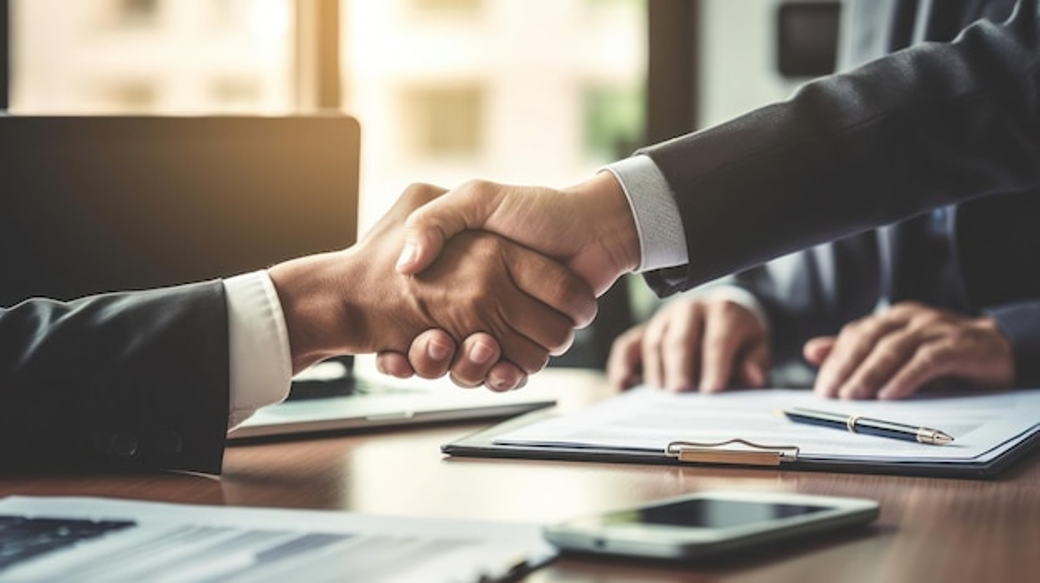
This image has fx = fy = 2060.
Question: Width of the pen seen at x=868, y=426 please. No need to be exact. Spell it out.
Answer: Ten millimetres

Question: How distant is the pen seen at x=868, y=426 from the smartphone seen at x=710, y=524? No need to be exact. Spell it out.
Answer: Two hundred eighty-one millimetres

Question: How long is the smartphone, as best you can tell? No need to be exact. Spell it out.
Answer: One hundred fifty millimetres

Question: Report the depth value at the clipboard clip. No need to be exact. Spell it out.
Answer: One thousand one hundred thirty-eight millimetres

